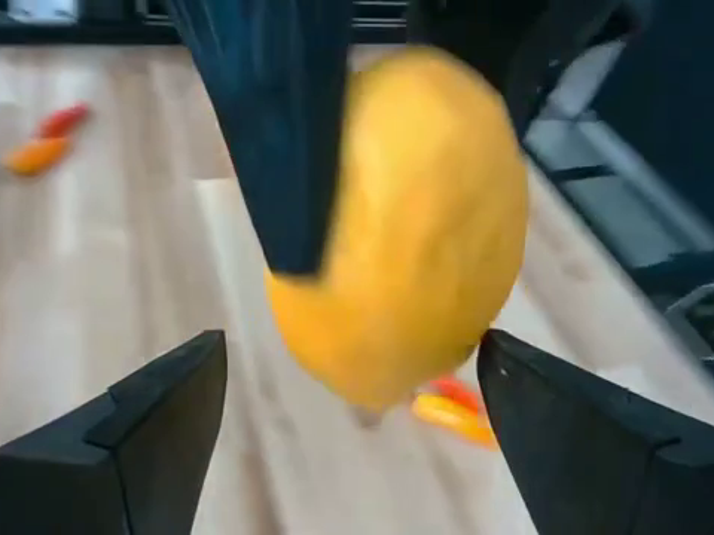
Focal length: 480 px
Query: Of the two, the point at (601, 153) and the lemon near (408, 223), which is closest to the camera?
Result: the lemon near (408, 223)
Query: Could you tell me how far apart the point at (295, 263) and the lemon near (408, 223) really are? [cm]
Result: 2.1 centimeters
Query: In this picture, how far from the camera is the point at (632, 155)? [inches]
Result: 85.1 inches
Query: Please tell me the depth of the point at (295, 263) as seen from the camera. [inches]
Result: 3.4 inches
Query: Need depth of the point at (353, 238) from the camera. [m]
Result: 0.086 meters
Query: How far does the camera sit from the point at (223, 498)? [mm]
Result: 233 millimeters
